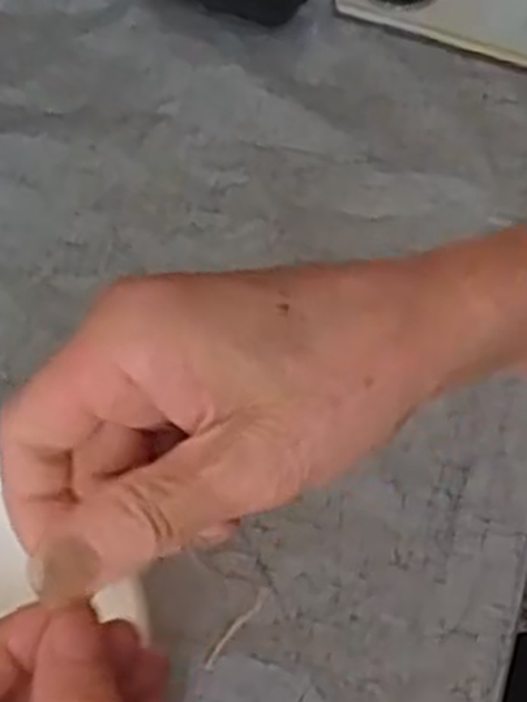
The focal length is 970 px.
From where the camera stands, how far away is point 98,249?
1.864 ft

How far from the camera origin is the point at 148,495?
0.245m

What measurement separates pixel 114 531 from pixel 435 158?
399mm

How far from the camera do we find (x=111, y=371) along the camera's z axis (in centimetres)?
24.9

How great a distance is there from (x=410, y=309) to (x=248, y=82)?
1.316ft

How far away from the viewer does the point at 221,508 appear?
0.246 m

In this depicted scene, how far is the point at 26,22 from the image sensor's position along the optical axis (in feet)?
2.209

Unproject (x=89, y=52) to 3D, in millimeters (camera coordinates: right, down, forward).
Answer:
(-112, -193, 655)

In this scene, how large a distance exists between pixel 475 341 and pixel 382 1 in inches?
17.88

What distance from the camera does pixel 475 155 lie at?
0.583 m

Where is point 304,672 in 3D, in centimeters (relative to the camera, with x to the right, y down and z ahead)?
(1.9, 14.5, 42.9)

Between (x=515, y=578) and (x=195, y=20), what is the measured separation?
42.7 centimetres

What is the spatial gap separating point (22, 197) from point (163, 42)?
0.145 m

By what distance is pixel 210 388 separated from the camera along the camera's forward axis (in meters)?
0.249

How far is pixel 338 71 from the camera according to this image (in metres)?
0.631

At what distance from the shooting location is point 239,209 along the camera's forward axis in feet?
1.885

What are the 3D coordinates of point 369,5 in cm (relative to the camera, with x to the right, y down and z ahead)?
(7.2, -22.6, 64.9)
